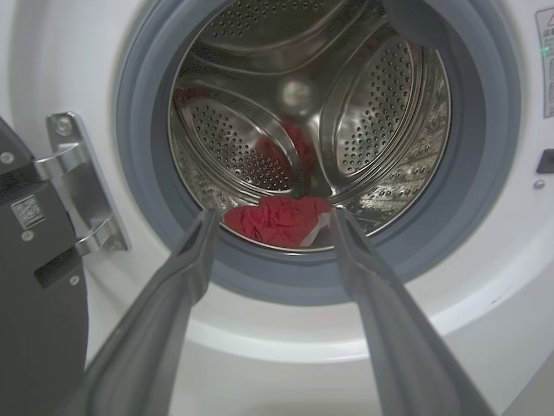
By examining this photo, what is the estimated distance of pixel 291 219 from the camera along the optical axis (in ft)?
1.843

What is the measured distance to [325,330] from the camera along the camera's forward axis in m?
0.360

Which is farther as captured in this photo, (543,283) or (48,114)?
(543,283)

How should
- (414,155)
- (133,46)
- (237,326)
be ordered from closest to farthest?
(133,46) < (237,326) < (414,155)

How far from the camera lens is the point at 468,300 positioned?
0.315 m

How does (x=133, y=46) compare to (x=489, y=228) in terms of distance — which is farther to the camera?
(x=489, y=228)

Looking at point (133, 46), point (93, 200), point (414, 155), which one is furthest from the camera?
point (414, 155)

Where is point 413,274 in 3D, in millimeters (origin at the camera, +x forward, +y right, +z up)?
(303, 145, -71)

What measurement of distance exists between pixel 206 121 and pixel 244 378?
49.9cm

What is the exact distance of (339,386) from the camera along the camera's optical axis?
39.5cm

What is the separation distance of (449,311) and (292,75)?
0.476 metres

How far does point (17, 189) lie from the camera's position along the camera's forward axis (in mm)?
201

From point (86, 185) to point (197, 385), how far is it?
314 mm

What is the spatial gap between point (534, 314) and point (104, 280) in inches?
18.64

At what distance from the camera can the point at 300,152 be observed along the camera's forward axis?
64.8 cm

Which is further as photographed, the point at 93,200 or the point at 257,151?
the point at 257,151

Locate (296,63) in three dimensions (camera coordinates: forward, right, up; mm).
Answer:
(543, 37, 280)

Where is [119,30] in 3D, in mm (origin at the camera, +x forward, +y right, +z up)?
(198, -114, 127)

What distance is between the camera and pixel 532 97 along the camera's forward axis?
0.209m

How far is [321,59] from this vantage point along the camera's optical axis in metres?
0.541

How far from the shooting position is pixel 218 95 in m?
0.591

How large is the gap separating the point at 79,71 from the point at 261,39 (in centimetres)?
39.1

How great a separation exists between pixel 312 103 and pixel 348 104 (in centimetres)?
7.8
